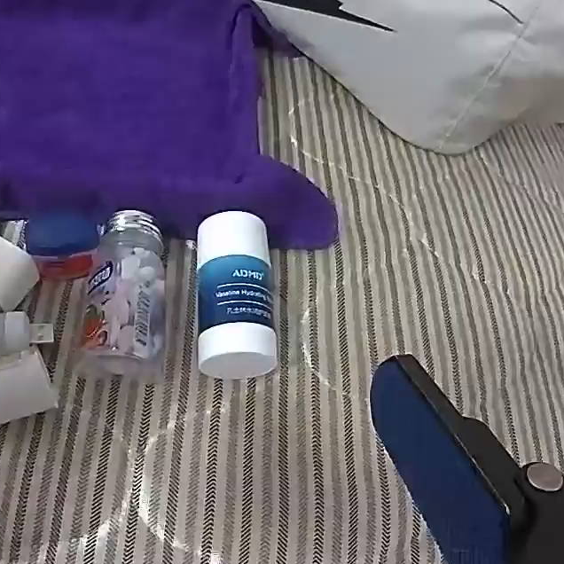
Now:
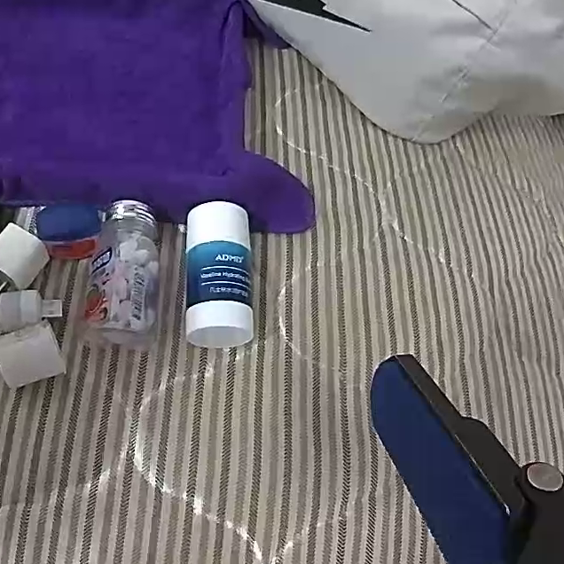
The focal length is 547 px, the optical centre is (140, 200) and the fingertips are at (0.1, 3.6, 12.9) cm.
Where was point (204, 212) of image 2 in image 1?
[217, 224]
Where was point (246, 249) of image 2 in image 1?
[266, 265]
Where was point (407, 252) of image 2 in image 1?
[438, 269]
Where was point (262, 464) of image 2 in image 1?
[288, 511]
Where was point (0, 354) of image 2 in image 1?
out of view
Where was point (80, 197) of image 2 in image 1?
[75, 208]
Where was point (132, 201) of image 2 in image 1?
[135, 212]
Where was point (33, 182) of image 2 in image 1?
[23, 191]
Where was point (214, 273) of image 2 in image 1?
[231, 291]
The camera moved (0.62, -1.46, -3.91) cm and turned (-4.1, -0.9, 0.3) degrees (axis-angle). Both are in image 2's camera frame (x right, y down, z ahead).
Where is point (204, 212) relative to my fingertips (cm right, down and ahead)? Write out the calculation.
Same point in image 1: (217, 224)
Lens distortion: small
Corrected for the turn = (217, 224) rotated by (4.1, 0.9, -0.3) degrees = (226, 184)
Disparity in y = 184 − 212 = -28 px
Pixels from centre = 184 − 200 = -16 px
Depth = (focal length × move down − pixels from centre × move ahead) ÷ disparity = (547 × (-1.46) − (-16) × (-3.91)) ÷ (-28) = (-798.62 − 62.56) ÷ (-28) = -861.18 ÷ (-28) = 30.8 cm
Right of the camera = (x − centre x) × depth ÷ focal length = (204 − 140) × 30.8 ÷ 547 = 3.6 cm
Down from the camera = (y − centre y) × depth ÷ focal length = (212 − 200) × 30.8 ÷ 547 = 0.7 cm
Offset = (right, down, depth) − fingertips = (3.6, 0.7, 30.8) − (0.1, 3.6, 12.9) = (3.5, -2.9, 17.9) cm
Between the fingers? no
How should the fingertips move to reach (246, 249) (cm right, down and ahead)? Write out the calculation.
Same point in image 1: (266, 265)
Lens distortion: small
Corrected for the turn = (266, 265) rotated by (4.1, 0.9, -0.3) degrees = (275, 225)
Disparity in x = 275 − 246 = 29 px
Pixels from centre = 275 − 140 = 135 px
Depth = (focal length × move right − pixels from centre × move ahead) ÷ disparity = (547 × 0.62 − 135 × (-3.91)) ÷ 29 = (339.14 − (-527.85)) ÷ 29 = 866.99 ÷ 29 = 29.9 cm
Right of the camera = (x − centre x) × depth ÷ focal length = (246 − 140) × 29.9 ÷ 547 = 5.8 cm
Down from the camera = (y − centre y) × depth ÷ focal length = (249 − 200) × 29.9 ÷ 547 = 2.7 cm
Offset = (right, down, depth) − fingertips = (5.8, 2.7, 29.9) − (0.1, 3.6, 12.9) = (5.7, -0.9, 17.0) cm
Between the fingers? no
